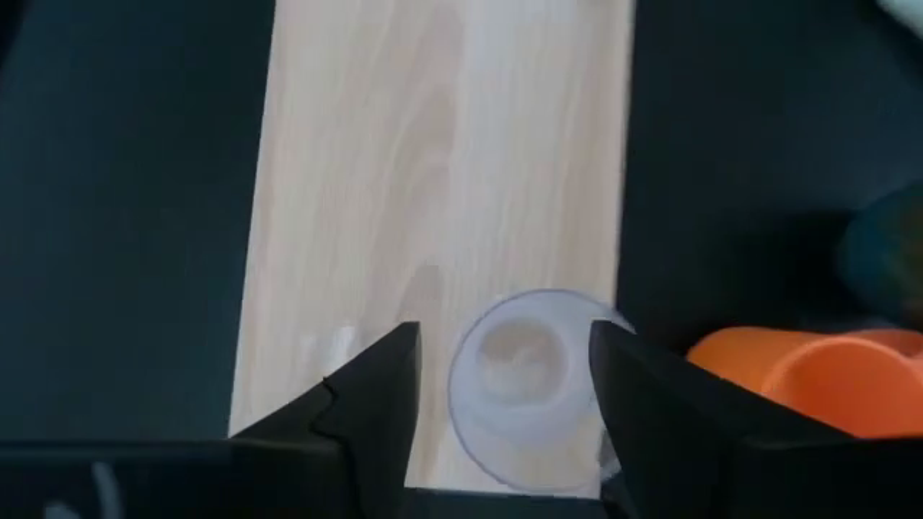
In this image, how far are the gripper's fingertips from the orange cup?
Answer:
about 23 cm
